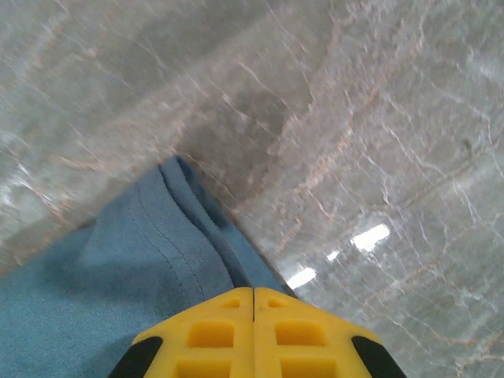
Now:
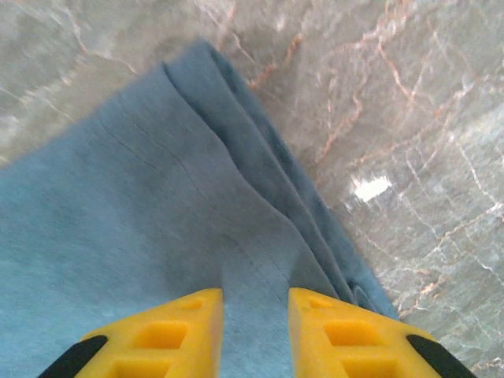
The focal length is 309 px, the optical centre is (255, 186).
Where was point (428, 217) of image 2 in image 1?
[351, 290]
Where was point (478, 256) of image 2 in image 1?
[389, 316]
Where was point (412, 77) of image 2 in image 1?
[330, 207]
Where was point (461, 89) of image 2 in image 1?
[361, 213]
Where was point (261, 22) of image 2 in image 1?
[239, 179]
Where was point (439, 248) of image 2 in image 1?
[361, 310]
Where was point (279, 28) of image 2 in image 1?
[250, 182]
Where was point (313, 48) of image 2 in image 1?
[270, 192]
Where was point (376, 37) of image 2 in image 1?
[306, 186]
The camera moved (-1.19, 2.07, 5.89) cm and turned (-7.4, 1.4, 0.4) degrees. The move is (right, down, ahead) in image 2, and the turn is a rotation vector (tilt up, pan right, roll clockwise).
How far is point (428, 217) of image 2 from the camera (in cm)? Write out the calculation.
In image 1: (351, 290)
Lens distortion: small
With the camera's turn undone = (351, 290) rotated by (7.4, -1.4, -0.4) degrees = (340, 246)
Parallax in x = 340 - 428 = -88 px
Pixels from centre = 340 - 255 = 85 px
Depth = (focal length * move right - pixels from centre * move ahead) / parallax = (309 * (-1.19) - 85 * 5.89) / (-88) = (-367.71 - 500.65) / (-88) = -868.36 / (-88) = 9.9 cm
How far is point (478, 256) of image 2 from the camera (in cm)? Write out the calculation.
In image 1: (389, 316)
Lens distortion: small
With the camera's turn undone = (389, 316) rotated by (7.4, -1.4, -0.4) degrees = (375, 269)
Parallax in x = 375 - 478 = -103 px
Pixels from centre = 375 - 255 = 120 px
Depth = (focal length * move right - pixels from centre * move ahead) / parallax = (309 * (-1.19) - 120 * 5.89) / (-103) = (-367.71 - 706.8) / (-103) = -1074.51 / (-103) = 10.4 cm
